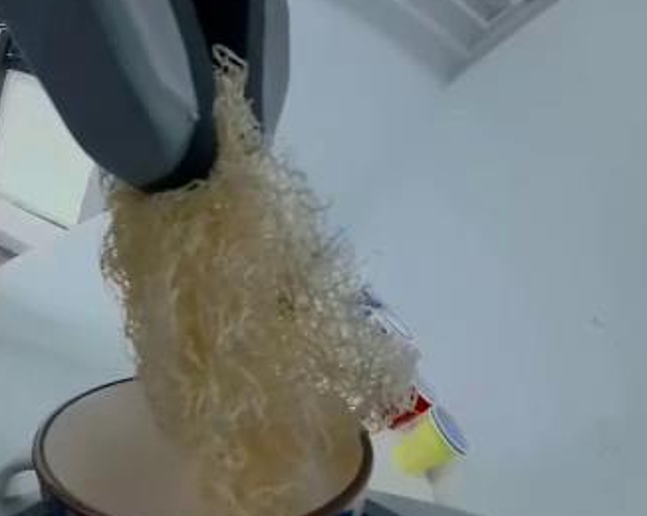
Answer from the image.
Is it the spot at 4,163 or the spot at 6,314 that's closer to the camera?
the spot at 6,314
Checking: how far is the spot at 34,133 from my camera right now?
113.2 cm
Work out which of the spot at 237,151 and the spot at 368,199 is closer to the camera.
the spot at 237,151
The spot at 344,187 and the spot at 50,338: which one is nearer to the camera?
the spot at 50,338
